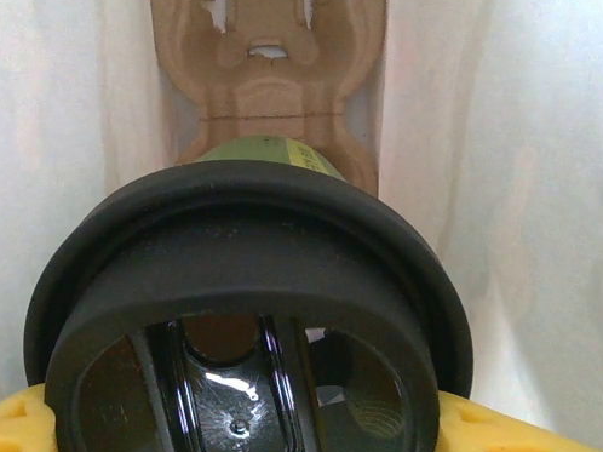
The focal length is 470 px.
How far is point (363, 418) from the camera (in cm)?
8.0
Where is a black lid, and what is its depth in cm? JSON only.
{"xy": [251, 329], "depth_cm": 7.7}
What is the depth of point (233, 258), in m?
0.071
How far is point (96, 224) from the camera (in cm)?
8.1
